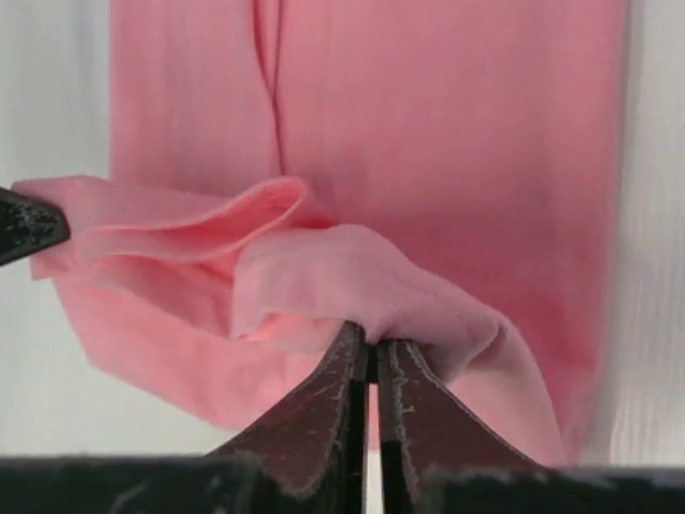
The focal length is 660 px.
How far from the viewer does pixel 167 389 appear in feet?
0.904

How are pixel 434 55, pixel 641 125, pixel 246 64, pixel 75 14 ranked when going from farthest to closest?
pixel 75 14, pixel 246 64, pixel 434 55, pixel 641 125

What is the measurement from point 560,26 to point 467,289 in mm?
90

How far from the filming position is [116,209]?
23.9 cm

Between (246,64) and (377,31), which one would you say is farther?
(246,64)

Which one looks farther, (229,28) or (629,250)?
(229,28)

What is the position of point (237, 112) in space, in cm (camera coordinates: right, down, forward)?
(-4.2, -5.9, 27.2)

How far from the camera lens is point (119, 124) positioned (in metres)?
0.311

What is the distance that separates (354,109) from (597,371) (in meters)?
0.124

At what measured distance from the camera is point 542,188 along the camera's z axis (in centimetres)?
20.9

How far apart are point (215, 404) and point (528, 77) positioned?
17.3cm

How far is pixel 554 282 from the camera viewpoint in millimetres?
209

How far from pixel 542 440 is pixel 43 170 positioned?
282 millimetres

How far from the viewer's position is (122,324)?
0.866 feet

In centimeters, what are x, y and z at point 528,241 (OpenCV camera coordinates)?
(6.1, -0.5, 21.2)

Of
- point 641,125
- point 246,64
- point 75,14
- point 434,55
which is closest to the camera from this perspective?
point 641,125

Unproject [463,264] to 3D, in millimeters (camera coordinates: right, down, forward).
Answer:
(42, 3, 224)

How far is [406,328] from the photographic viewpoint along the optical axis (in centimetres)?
13.6

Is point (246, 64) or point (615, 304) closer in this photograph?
point (615, 304)

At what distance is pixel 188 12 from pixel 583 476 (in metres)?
0.284

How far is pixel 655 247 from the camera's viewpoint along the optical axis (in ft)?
0.638

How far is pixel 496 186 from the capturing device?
0.709 feet

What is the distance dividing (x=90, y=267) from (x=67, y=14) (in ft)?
0.515
